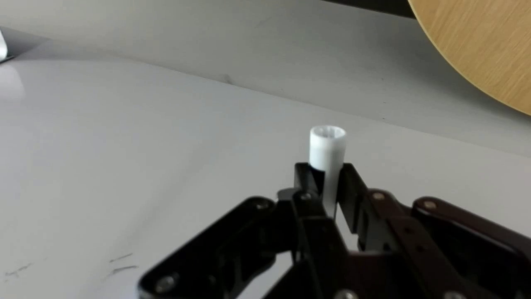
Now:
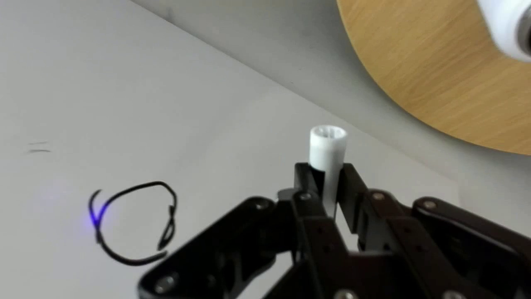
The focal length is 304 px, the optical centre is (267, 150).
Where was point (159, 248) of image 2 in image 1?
out of view
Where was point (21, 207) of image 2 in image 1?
out of view
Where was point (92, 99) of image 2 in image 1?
[175, 183]
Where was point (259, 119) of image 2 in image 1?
[377, 165]
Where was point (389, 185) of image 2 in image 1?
out of view
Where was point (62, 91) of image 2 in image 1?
[139, 181]
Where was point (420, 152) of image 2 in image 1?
out of view
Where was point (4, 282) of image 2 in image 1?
out of view
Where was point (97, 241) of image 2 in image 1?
out of view
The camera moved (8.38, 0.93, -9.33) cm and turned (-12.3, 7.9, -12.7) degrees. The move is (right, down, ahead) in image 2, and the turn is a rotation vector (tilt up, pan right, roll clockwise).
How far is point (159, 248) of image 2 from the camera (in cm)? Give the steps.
Match in image 1: out of view, so can't triangulate
Depth: about 28.0 cm
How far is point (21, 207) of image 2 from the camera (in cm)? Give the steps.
Match in image 1: out of view, so can't triangulate
Depth: about 25.9 cm
